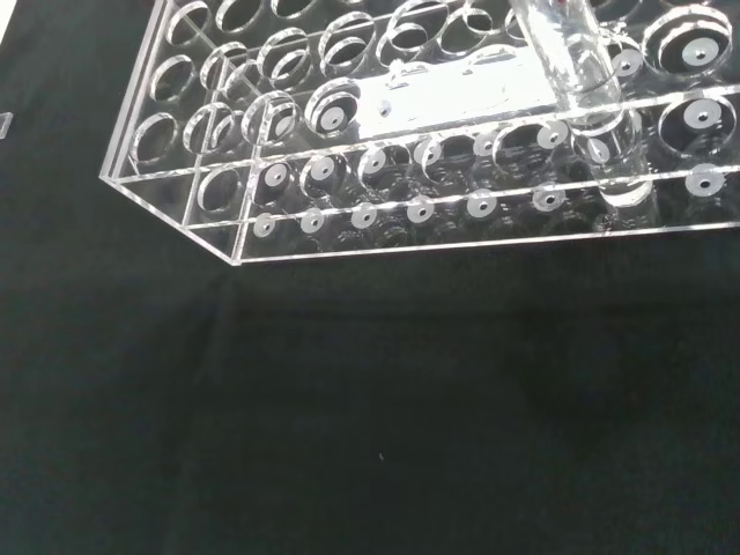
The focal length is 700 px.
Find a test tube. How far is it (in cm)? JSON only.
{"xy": [585, 98], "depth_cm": 17.8}
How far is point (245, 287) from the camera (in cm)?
29.2
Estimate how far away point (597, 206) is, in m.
0.233
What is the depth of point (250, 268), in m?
0.294
